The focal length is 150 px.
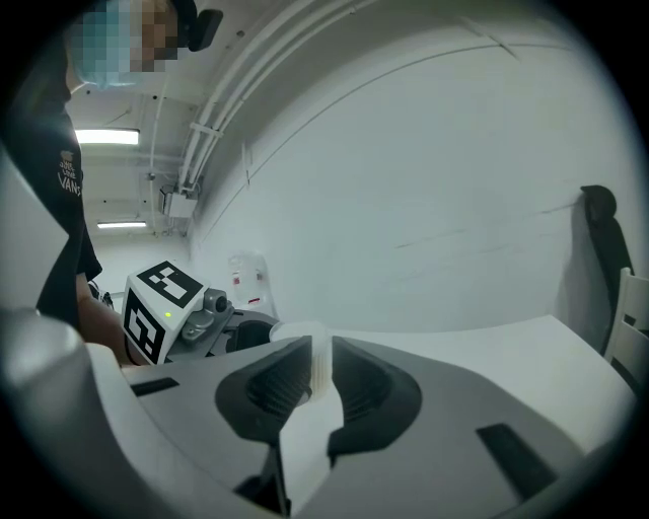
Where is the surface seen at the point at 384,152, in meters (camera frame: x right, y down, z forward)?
(0.320, -0.557, 0.665)

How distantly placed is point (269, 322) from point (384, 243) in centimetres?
66.8

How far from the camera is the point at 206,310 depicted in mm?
135

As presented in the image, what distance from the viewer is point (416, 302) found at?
64.2cm

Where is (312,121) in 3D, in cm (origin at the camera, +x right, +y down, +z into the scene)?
(-7.5, -103.5, 90.7)

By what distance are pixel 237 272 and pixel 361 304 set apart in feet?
3.37

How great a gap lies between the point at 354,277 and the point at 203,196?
3419mm

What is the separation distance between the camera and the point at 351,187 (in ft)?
2.61

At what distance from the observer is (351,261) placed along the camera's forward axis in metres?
0.83

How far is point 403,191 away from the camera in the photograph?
642mm

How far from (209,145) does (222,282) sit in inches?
72.75

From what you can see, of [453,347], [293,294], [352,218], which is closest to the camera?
[453,347]

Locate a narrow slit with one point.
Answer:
(318, 357)

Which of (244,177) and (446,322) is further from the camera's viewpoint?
(244,177)

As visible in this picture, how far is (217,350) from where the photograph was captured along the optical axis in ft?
0.39

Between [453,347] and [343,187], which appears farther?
[343,187]

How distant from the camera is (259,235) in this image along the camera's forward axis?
1.35m

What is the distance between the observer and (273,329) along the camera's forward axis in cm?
18.1
